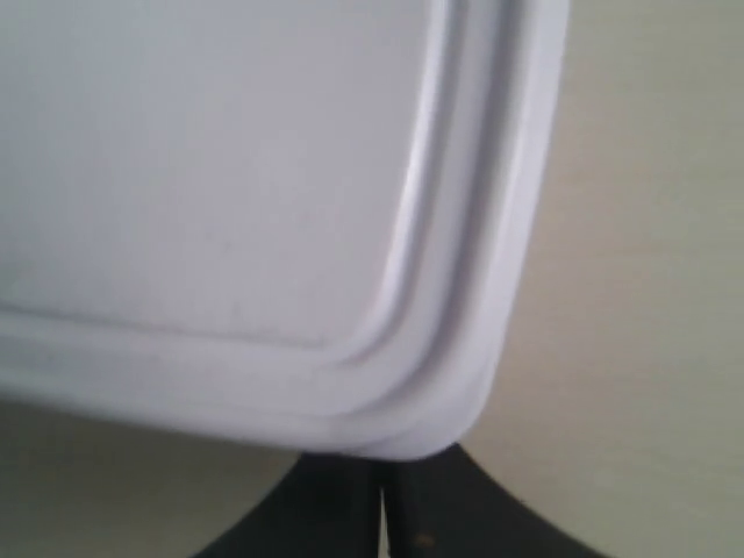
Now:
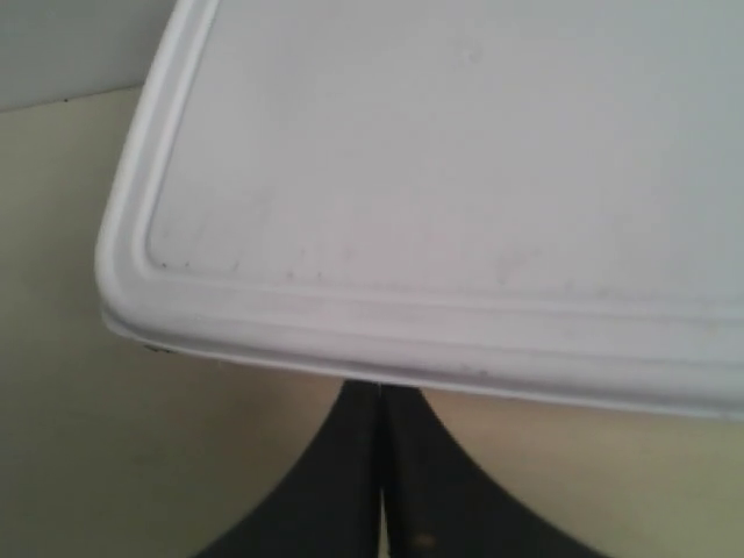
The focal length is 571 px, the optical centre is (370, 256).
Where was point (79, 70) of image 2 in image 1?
out of view
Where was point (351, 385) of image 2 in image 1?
on the gripper
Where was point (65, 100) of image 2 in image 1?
out of view
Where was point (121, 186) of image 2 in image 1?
out of view
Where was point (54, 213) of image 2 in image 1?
out of view
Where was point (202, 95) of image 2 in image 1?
out of view
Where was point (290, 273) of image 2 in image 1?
out of view
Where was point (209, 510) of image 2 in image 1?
out of view
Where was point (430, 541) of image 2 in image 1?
on the gripper
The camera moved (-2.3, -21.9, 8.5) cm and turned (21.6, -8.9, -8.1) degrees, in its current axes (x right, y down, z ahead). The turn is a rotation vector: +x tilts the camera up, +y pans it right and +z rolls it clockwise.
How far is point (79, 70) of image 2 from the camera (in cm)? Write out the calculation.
In image 1: out of view, so can't triangulate
Depth by eye ≈ 26.3 cm
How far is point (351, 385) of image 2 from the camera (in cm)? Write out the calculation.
In image 1: it moves with the camera, so can't triangulate
Depth by eye ≈ 10.9 cm
